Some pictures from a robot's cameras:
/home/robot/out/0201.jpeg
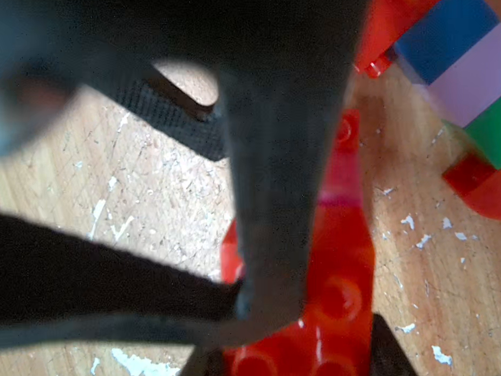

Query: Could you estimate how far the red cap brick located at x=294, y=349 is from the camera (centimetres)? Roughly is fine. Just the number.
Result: 8
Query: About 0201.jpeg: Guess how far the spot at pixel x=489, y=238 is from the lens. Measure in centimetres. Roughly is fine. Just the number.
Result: 16
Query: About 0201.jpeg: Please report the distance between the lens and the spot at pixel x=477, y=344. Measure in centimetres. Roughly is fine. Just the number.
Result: 18
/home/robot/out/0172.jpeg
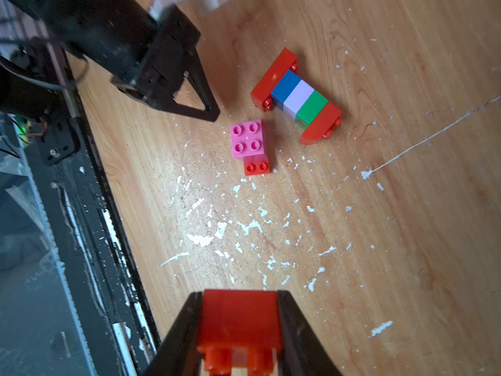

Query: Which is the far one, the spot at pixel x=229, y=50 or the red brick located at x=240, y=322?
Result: spot at pixel x=229, y=50
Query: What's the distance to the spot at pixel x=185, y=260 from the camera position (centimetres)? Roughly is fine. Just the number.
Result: 31
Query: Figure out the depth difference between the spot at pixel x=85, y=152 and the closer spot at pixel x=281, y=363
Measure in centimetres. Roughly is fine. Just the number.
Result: 26
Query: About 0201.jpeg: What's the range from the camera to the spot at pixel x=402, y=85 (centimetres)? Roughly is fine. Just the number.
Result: 15
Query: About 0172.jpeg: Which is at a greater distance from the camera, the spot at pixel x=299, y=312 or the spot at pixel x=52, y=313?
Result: spot at pixel x=52, y=313
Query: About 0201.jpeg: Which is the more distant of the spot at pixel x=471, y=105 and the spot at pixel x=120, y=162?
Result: spot at pixel x=120, y=162
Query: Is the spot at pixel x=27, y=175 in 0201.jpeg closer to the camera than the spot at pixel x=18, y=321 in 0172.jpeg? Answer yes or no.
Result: yes
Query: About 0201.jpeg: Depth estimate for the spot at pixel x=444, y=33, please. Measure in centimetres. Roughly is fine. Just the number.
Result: 11
